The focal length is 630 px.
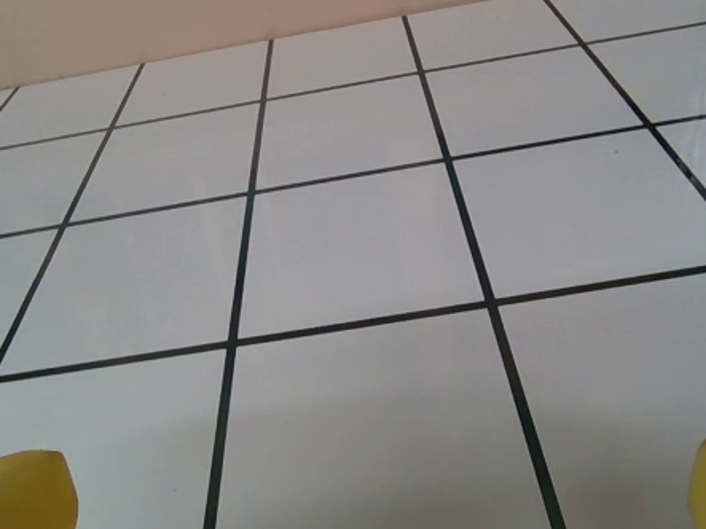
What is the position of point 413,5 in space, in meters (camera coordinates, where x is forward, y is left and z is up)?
(0.456, -0.045, 0.190)

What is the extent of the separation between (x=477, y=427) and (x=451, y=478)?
0.063ft

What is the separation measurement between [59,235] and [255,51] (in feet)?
0.68

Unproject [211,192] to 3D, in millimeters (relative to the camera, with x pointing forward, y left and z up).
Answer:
(327, 73, 38)

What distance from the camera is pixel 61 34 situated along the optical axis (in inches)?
18.03

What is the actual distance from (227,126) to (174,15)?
137 millimetres

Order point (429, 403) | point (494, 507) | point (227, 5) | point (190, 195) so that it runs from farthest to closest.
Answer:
point (227, 5)
point (190, 195)
point (429, 403)
point (494, 507)

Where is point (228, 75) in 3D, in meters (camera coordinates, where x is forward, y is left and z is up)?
(0.431, 0.085, 0.130)

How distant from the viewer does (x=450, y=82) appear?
14.58 inches

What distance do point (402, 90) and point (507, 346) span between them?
0.20m

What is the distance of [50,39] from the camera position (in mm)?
459

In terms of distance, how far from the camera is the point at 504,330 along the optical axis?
0.23m

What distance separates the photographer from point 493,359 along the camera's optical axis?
218 mm

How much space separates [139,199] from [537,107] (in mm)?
218

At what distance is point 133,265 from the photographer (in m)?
0.29

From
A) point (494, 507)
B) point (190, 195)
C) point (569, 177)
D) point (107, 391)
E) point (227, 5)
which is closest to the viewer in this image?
point (494, 507)

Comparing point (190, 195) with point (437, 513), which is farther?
point (190, 195)

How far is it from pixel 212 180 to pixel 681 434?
24.6 centimetres

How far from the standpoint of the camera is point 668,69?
0.34 meters

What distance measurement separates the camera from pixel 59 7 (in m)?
0.45

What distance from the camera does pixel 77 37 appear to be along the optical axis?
0.46m

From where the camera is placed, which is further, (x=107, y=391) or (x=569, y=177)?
(x=569, y=177)

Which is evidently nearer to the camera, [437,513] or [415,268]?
[437,513]
